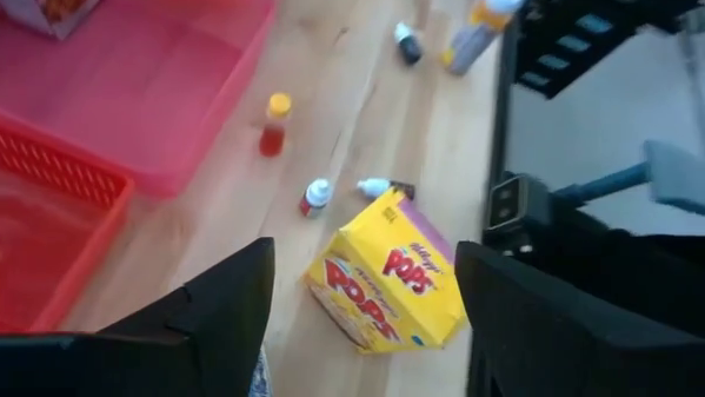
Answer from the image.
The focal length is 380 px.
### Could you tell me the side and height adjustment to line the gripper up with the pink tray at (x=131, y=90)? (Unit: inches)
left 7.0, then up 1.0

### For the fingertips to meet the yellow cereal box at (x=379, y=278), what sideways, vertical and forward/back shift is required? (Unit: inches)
right 0.5, then down 1.8, then forward 2.2

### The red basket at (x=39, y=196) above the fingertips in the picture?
yes

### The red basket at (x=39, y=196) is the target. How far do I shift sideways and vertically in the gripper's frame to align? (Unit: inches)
left 8.4, then down 1.5

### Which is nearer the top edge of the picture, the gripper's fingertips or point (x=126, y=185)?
point (x=126, y=185)

